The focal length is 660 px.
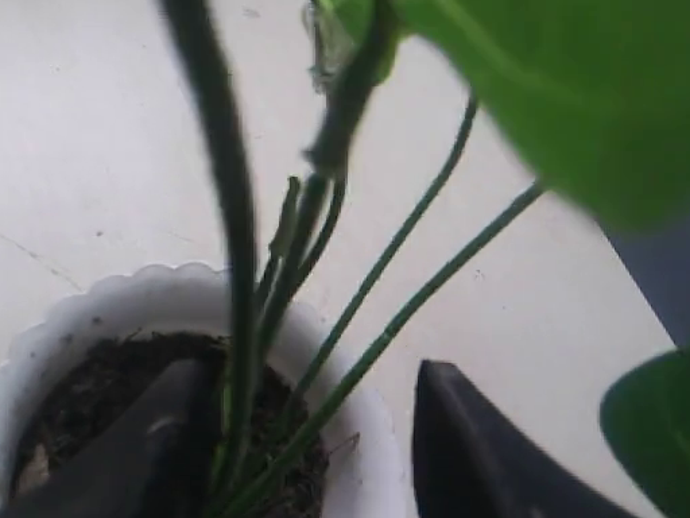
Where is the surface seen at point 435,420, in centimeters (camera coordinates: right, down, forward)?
(1.3, 2.4, 10.1)

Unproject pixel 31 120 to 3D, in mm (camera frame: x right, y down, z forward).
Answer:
(-150, -66, 311)

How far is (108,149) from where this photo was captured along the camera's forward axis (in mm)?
322

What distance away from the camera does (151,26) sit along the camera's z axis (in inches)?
14.81

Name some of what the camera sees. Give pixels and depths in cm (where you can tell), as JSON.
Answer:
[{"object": "soil", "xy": [92, 395], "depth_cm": 20.3}, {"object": "scalloped pot", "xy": [373, 476], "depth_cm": 21.2}, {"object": "green stems", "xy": [360, 367]}]

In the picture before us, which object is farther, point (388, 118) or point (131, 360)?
point (388, 118)

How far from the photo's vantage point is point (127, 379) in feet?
0.688

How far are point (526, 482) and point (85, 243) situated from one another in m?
0.254

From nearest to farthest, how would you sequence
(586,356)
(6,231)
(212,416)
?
(212,416) < (6,231) < (586,356)

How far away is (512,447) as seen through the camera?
0.090m

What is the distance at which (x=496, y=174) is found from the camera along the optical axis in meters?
0.451

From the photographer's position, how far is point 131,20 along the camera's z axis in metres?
0.371

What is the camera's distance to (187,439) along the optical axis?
9.6 cm

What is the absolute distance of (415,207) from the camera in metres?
0.400

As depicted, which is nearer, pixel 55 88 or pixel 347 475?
pixel 347 475

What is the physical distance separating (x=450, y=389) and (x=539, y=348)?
29.9 cm

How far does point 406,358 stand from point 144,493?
0.895 ft

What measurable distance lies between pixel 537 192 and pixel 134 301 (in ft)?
1.060
